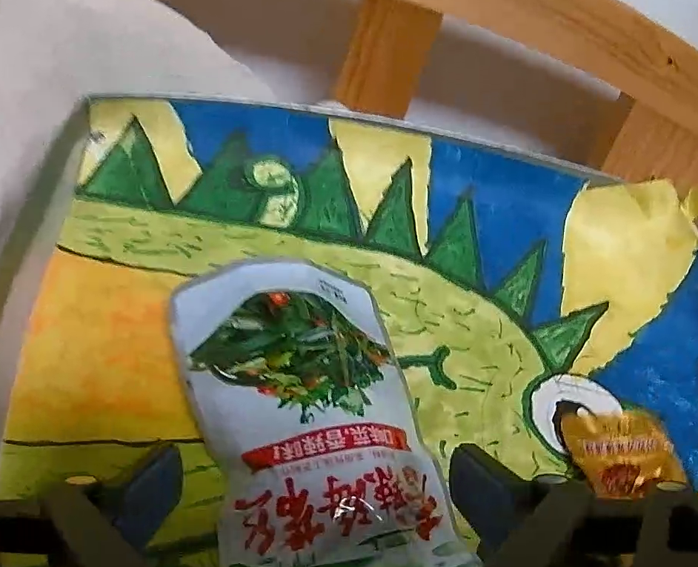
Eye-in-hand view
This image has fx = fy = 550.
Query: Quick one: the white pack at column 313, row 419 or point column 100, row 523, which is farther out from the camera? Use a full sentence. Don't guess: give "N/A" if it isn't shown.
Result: Of point column 100, row 523 and the white pack at column 313, row 419, the one farther from the camera is the white pack at column 313, row 419.
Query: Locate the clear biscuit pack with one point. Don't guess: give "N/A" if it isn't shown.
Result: N/A
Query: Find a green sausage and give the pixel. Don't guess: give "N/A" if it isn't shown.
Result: N/A
